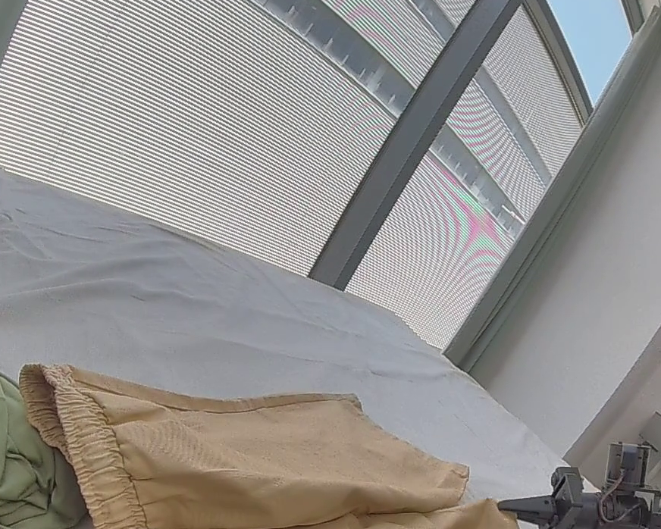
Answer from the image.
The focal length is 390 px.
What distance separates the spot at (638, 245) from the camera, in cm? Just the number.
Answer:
176.8
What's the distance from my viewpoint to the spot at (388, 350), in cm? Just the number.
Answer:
106.3
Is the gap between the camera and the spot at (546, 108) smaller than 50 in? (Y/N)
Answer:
N.
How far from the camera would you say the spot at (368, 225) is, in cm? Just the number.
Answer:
157.2
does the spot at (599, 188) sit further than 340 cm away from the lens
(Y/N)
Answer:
N.
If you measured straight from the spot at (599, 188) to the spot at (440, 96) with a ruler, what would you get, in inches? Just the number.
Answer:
46.9
